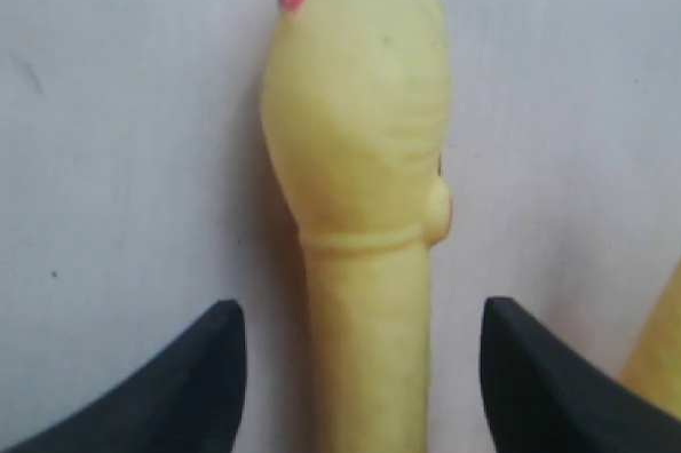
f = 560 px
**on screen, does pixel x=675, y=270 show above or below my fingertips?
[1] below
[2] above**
[2]

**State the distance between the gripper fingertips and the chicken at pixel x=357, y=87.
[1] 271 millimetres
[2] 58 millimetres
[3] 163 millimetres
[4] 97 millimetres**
[2]

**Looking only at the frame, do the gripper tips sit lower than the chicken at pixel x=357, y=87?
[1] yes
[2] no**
[1]

